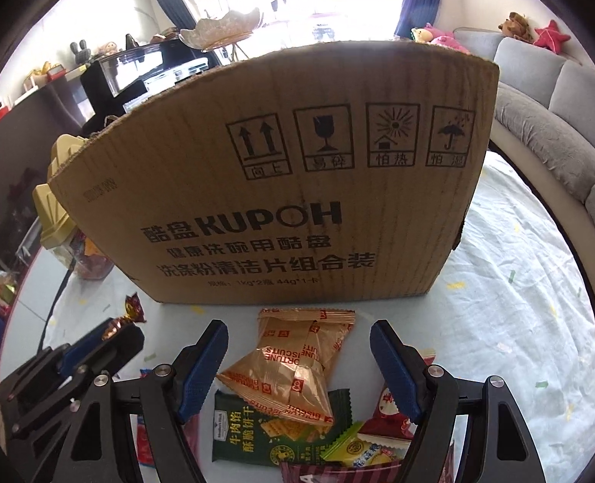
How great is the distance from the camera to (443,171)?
72 millimetres

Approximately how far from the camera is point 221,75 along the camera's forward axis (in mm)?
53

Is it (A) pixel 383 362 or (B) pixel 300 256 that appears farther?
(B) pixel 300 256

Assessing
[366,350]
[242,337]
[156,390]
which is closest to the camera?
[156,390]

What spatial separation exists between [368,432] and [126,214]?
0.172m

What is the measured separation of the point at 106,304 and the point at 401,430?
0.310 meters

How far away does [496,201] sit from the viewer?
0.193m

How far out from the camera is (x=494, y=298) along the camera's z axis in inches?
5.17

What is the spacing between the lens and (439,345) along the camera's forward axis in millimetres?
124

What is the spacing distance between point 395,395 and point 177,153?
0.407 feet

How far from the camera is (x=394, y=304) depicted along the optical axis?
0.496 feet

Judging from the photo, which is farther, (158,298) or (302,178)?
(158,298)

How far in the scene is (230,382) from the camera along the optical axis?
0.347 feet

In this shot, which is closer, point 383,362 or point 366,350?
point 383,362

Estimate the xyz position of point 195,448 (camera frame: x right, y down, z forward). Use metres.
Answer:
(-0.070, 0.137, 0.101)

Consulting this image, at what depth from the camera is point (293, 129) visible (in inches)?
2.65

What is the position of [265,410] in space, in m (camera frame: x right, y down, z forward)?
(-0.016, 0.081, 0.092)

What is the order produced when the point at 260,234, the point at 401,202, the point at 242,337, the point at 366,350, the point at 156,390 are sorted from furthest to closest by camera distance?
the point at 242,337 > the point at 366,350 > the point at 260,234 > the point at 401,202 > the point at 156,390

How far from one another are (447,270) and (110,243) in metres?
0.244

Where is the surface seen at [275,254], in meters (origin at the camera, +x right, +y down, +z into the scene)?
(-0.011, 0.007, 0.118)

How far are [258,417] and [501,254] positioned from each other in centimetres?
23.0

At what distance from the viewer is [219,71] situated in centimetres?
5.3

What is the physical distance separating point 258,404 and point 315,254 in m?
0.081
